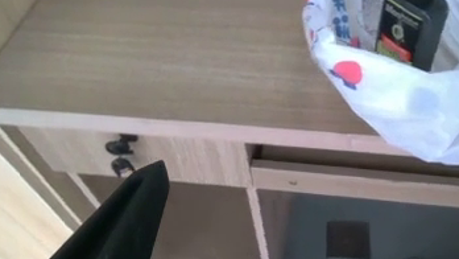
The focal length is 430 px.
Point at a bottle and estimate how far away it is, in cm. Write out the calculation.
Location: (416, 9)
Opposite edges: (383, 3), (446, 17)
Span in the image = sqrt((446 - 383)**2 + (17 - 3)**2) = 65 px
Real span ~ 6.5 cm
Depth = focal length * real span / span in the image = 430 * 6.5 / 65 = 43.0 cm
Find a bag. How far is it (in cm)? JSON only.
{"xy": [435, 111], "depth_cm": 39.2}
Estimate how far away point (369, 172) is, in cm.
55.9
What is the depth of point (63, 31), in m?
0.555
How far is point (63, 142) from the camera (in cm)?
55.1
